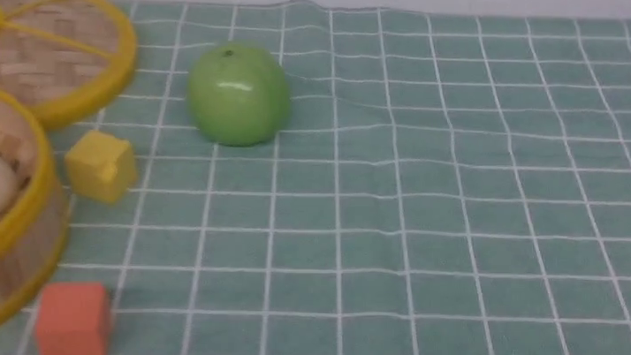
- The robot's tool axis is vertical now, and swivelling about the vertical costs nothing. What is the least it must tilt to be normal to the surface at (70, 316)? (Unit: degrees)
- ~4 degrees.
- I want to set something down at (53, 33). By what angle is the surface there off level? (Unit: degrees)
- ~4 degrees.
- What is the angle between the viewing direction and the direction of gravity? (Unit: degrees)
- ~50 degrees.
